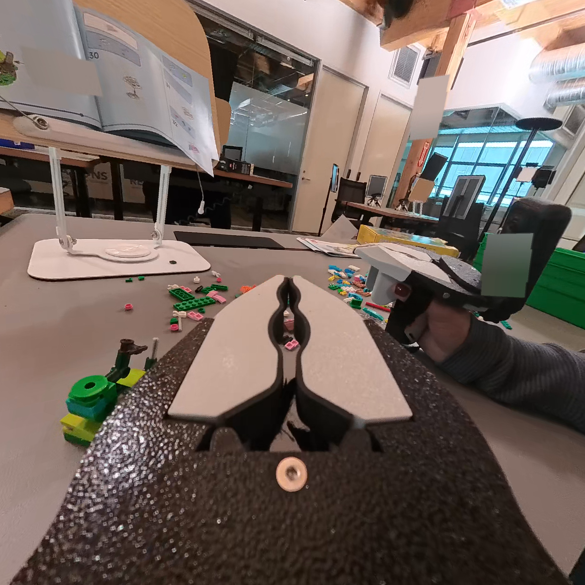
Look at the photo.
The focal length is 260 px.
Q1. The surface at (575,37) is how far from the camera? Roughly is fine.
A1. about 386 cm

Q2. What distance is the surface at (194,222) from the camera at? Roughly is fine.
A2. about 173 cm

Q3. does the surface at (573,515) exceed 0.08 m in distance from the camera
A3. yes

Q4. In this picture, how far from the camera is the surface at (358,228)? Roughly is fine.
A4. about 314 cm

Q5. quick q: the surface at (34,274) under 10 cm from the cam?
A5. no

